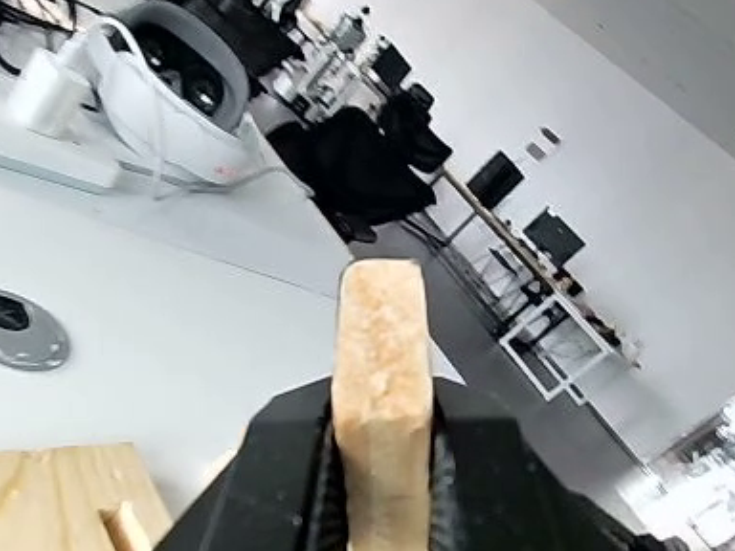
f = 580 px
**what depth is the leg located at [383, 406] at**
0.077 m

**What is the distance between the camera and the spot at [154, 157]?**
0.598 m

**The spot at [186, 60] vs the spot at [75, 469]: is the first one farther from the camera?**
Yep

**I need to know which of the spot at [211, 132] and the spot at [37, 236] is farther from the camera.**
The spot at [211, 132]

